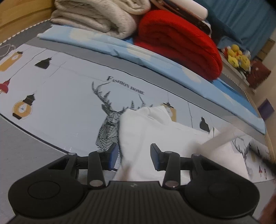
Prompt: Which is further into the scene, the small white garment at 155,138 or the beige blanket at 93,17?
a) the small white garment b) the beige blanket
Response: b

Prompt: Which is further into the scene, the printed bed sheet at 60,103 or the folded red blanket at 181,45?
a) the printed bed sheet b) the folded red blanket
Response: b

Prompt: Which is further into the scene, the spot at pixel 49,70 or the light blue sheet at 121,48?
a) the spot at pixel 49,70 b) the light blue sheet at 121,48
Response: b

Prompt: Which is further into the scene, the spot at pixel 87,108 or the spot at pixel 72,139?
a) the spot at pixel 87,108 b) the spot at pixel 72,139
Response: a

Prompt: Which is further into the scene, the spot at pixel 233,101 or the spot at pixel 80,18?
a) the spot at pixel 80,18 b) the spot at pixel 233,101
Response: b

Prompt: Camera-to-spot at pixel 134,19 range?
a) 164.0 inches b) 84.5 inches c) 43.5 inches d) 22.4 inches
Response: d

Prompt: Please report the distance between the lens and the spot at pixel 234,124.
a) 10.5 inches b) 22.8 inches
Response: b

